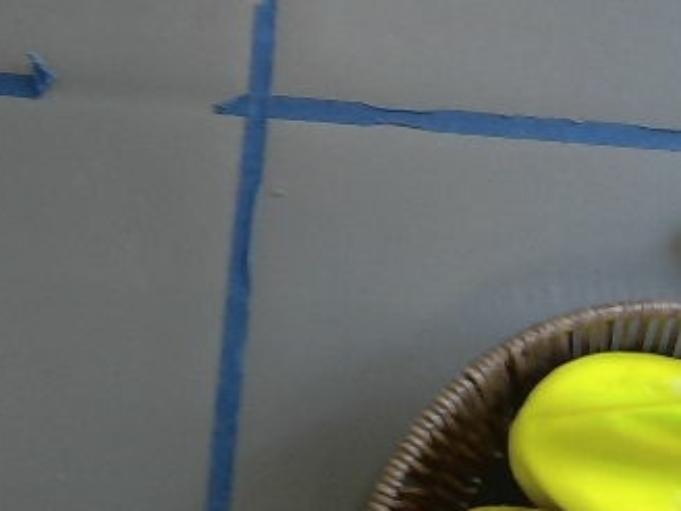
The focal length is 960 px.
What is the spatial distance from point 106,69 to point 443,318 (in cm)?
17.2

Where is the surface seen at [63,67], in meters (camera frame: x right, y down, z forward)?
(-0.116, -0.079, 0.388)

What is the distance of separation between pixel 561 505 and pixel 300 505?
3.97 inches

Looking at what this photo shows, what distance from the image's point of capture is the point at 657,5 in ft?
1.401

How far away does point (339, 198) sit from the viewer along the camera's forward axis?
0.396m

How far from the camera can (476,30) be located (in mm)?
415

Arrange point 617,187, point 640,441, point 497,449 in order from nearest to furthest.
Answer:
1. point 640,441
2. point 497,449
3. point 617,187

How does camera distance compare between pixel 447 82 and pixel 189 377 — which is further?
pixel 447 82

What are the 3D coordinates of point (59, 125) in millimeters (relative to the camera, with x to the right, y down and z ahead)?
(-116, -53, 385)

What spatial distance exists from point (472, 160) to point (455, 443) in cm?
11.9

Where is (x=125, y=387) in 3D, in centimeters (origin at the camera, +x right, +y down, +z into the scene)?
(-8.4, 5.2, 37.4)

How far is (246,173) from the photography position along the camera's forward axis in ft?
1.287

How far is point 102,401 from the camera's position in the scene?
1.219 ft

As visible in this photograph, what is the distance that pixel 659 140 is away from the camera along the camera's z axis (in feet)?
1.370

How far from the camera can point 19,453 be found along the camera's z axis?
36.5 centimetres

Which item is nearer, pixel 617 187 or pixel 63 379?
pixel 63 379

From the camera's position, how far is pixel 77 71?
1.277 feet

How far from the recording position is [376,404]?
38.5cm

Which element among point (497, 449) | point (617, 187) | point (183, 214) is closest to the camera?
point (497, 449)

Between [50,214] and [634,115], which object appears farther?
[634,115]

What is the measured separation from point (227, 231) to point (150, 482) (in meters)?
0.103

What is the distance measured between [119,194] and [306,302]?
0.288 ft

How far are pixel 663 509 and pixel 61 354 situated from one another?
0.220 m
